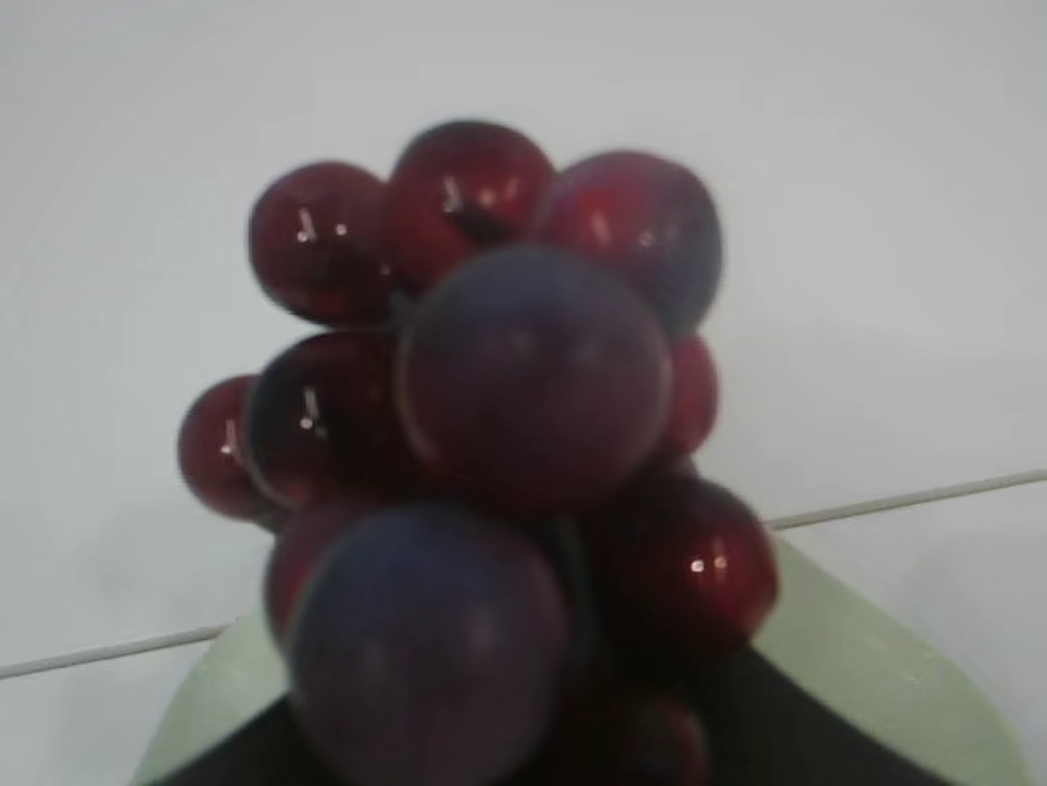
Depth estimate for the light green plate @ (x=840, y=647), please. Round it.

0.21 meters

